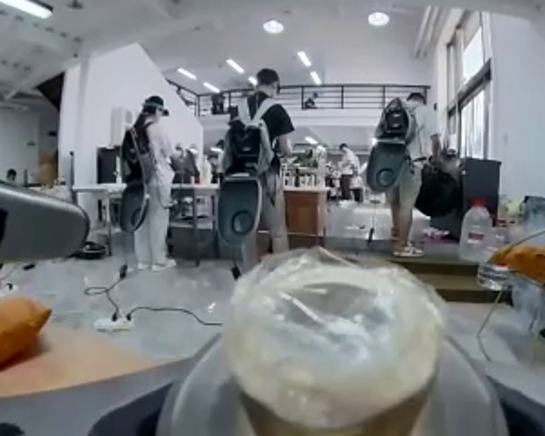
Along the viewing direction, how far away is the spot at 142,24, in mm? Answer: 2761 mm
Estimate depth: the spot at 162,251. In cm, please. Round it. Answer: 252 cm
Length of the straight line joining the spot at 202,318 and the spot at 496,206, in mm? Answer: 2664 mm
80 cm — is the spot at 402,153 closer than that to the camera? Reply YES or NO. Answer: NO
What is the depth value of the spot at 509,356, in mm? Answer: 903 mm
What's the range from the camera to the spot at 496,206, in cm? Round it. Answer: 204 cm
